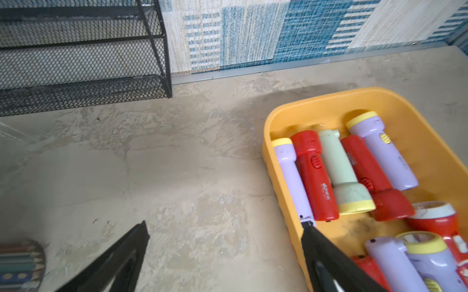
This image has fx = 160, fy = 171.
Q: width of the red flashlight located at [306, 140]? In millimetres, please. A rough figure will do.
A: Approximately 34 mm.
